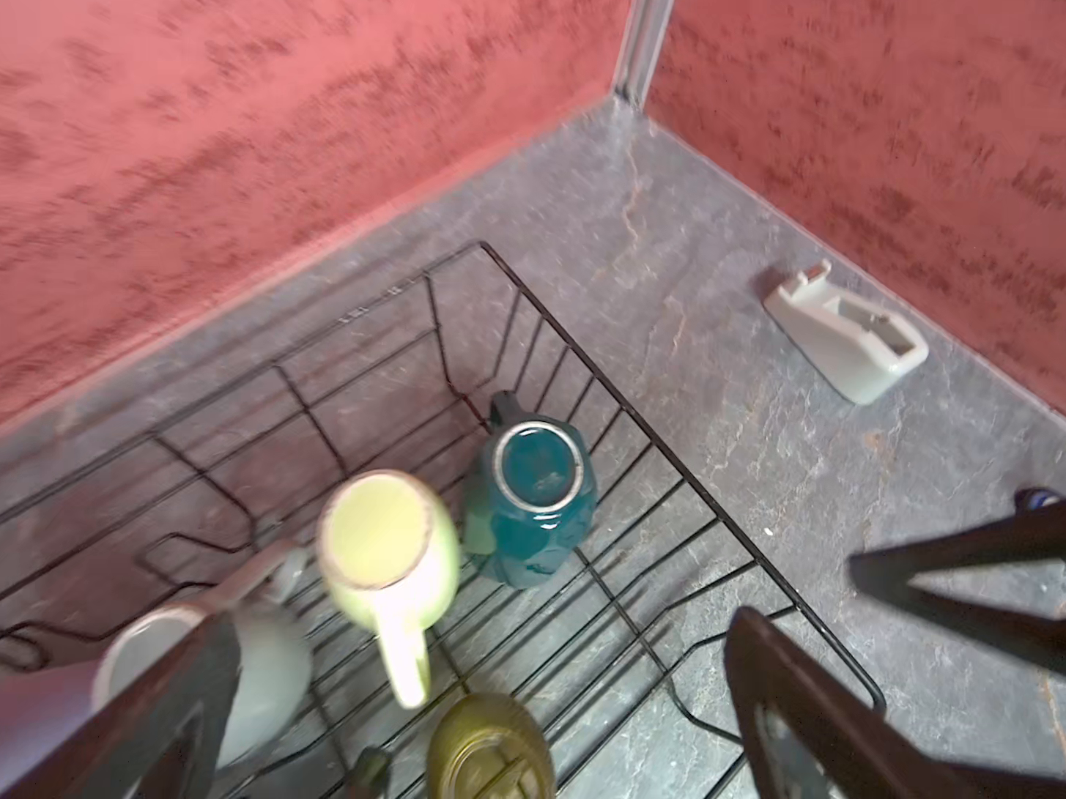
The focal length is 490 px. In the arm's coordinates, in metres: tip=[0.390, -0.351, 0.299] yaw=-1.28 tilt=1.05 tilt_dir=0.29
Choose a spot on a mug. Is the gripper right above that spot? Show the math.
Mug: at (385, 544)
Where the gripper would land: (478, 680)
Error right in the image ≈ -0.047 m
Error up in the image ≈ 0.052 m
Image right, in the arm's axes = (cos(yaw), sin(yaw)) = (cos(-1.28), sin(-1.28)) = (0.287, -0.958)
Image up, in the arm's axes = (-sin(yaw), cos(yaw)) = (0.958, 0.287)
Move = error right × image right + error up × image up = -0.047 × (0.287, -0.958) + 0.052 × (0.958, 0.287) = (0.036, 0.060) m
New position = tip + move = (0.390, -0.351) + (0.036, 0.060) = (0.426, -0.291) m
Distance to move = √(0.036² + 0.060²) = 0.070 m
Lined up (within 0.02 m)? 0.070 ≥ 0.02, so no
